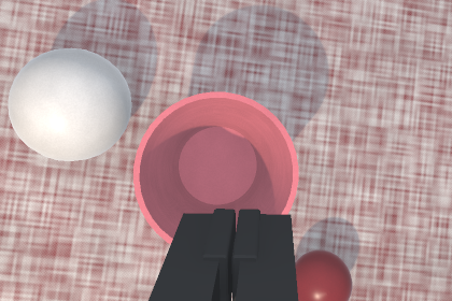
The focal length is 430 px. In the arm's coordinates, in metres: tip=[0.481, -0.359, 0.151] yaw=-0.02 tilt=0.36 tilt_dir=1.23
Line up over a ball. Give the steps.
Ball: at (323, 278)
Where the gripper would land: (227, 184)
Offset right in the picture ≈ 0.057 m
Offset up in the picture ≈ -0.052 m
Picture right, in the arm's axes = (cos(yaw), sin(yaw)) = (cos(-0.02), sin(-0.02)) = (1.000, -0.020)
Picture up, in the arm's axes = (-sin(yaw), cos(yaw)) = (0.020, 1.000)
Move = offset right × picture right + offset up × picture up = 0.057 × (1.000, -0.020) + (-0.052) × (0.020, 1.000) = (0.056, -0.053) m
Goal = tip + move = (0.481, -0.359) + (0.056, -0.053) = (0.537, -0.412) m
Length of the move = √(0.056² + (-0.053)²) = 0.077 m
Already lined up (within 0.02 m)? 0.077 ≥ 0.02, so no
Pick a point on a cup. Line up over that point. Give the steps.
Cup: at (213, 161)
Where the gripper would land: (227, 184)
Offset right in the picture ≈ -0.010 m
Offset up in the picture ≈ 0.016 m
Picture right, in the arm's axes = (cos(yaw), sin(yaw)) = (cos(-0.02), sin(-0.02)) = (1.000, -0.020)
Picture up, in the arm's axes = (-sin(yaw), cos(yaw)) = (0.020, 1.000)
Move = offset right × picture right + offset up × picture up = -0.010 × (1.000, -0.020) + 0.016 × (0.020, 1.000) = (-0.010, 0.016) m
Goal = tip + move = (0.481, -0.359) + (-0.010, 0.016) = (0.471, -0.343) m
Length of the move = √((-0.010)² + 0.016²) = 0.019 m
Already lined up (within 0.02 m)? 0.019 < 0.02, so yes
